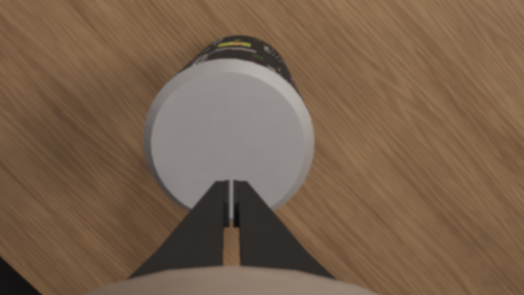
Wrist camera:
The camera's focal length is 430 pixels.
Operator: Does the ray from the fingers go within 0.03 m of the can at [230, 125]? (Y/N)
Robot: Y
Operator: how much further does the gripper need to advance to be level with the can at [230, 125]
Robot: That'd be 0.029 m.
